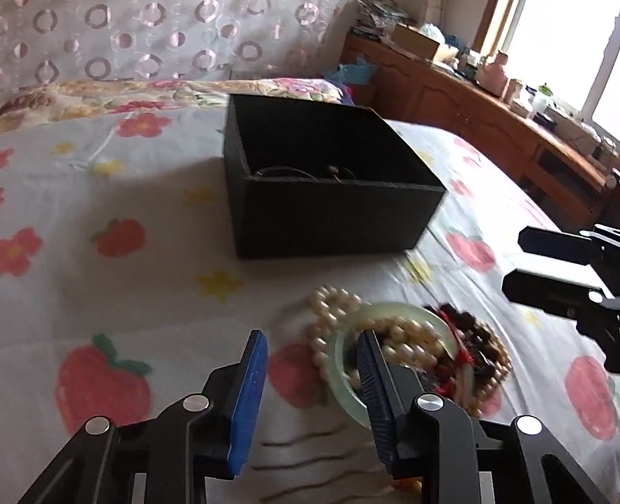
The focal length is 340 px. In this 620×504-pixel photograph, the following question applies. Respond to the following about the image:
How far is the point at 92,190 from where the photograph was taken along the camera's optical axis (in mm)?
208

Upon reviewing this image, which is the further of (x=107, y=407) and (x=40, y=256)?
(x=40, y=256)

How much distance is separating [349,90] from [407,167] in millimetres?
1424

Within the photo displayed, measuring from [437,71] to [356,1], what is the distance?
887 millimetres

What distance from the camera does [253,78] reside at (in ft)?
6.298

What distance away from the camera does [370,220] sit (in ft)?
0.653

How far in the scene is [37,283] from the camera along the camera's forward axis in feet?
0.474

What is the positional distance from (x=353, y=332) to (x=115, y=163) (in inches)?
8.97

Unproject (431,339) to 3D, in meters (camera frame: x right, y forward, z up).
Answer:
(0.059, 0.151, -0.042)

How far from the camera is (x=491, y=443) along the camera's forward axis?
0.060 metres

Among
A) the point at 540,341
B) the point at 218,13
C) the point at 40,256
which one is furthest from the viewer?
the point at 218,13

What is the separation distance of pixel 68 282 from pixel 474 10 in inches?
89.65

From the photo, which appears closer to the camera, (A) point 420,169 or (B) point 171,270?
(B) point 171,270

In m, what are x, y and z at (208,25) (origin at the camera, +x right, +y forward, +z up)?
(-0.588, 1.556, 1.317)

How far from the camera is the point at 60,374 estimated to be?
0.383 ft

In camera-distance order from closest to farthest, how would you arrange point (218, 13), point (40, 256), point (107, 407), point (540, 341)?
1. point (107, 407)
2. point (40, 256)
3. point (540, 341)
4. point (218, 13)

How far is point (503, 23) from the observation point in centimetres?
140.1

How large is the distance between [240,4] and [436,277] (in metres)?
2.019

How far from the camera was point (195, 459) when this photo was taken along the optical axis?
0.192 feet

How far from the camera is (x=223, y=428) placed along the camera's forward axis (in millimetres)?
68

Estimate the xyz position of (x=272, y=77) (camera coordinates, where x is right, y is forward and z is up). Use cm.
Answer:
(-24.3, 195.0, 113.1)

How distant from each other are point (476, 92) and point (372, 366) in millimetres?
1580

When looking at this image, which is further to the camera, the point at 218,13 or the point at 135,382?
the point at 218,13
